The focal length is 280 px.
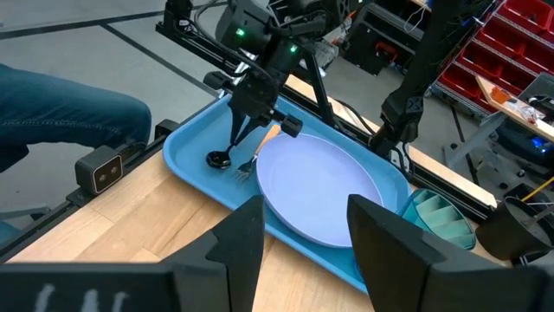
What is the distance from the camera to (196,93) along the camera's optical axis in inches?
75.82

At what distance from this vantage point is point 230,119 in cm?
57.2

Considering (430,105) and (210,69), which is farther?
(430,105)

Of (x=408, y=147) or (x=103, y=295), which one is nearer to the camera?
(x=103, y=295)

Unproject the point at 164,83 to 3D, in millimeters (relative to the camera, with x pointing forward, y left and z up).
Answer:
(1865, 765, 493)

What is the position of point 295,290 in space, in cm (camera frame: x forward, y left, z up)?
(36.7, -2.3, -17.7)

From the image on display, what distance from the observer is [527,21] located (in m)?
3.122

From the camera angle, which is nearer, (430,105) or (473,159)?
(473,159)

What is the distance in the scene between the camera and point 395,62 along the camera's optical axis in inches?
139.33

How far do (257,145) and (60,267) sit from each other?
0.510 metres

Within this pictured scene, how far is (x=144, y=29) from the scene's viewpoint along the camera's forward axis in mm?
2247

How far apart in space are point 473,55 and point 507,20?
0.466m

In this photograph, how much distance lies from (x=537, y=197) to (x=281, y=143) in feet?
9.412

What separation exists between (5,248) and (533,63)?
178.31 inches

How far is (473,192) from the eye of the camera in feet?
2.397

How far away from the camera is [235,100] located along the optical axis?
0.415 m

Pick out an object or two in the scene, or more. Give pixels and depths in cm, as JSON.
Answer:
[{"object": "black spoon", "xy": [217, 159], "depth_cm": 46.8}]

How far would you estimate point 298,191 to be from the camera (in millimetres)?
489
